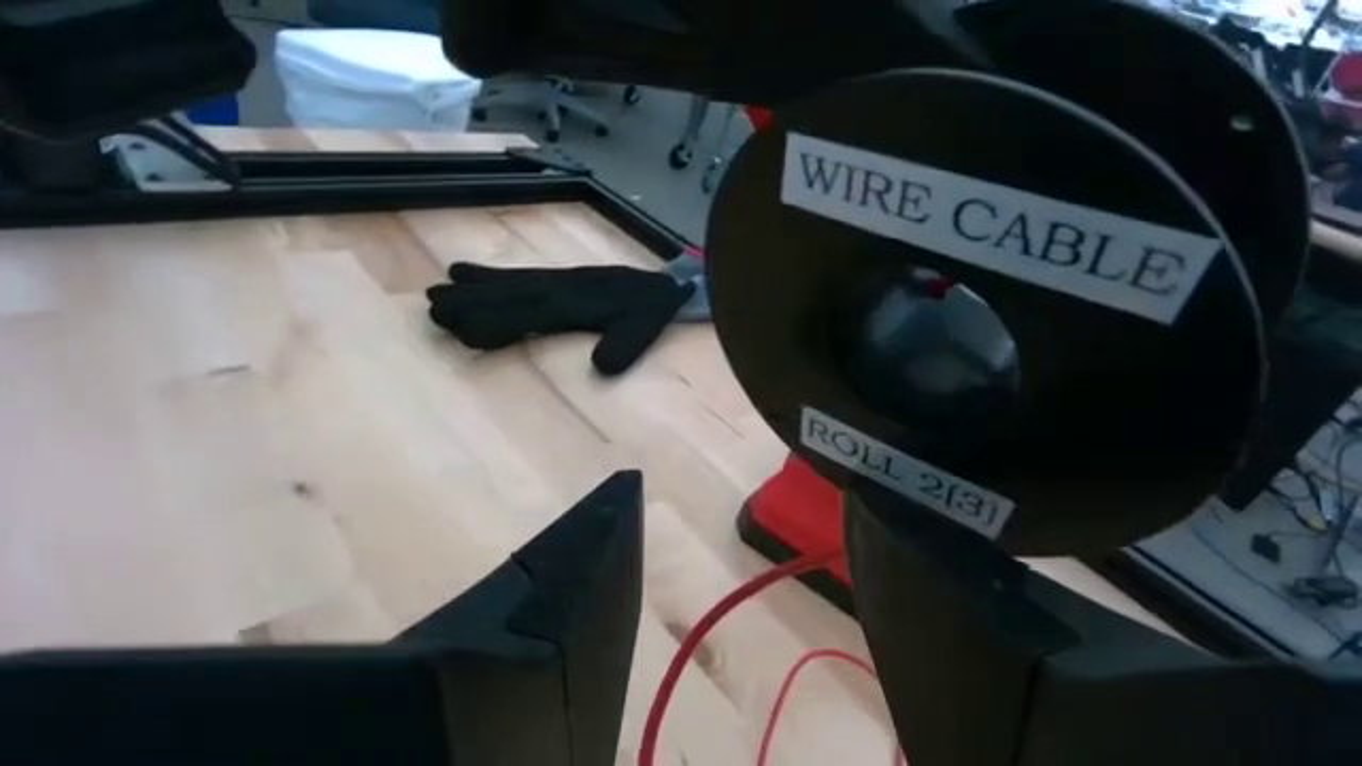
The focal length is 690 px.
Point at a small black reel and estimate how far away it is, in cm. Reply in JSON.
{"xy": [905, 341], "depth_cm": 9.2}
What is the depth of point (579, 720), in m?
0.07
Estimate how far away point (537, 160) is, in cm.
63.9
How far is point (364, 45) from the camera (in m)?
1.47
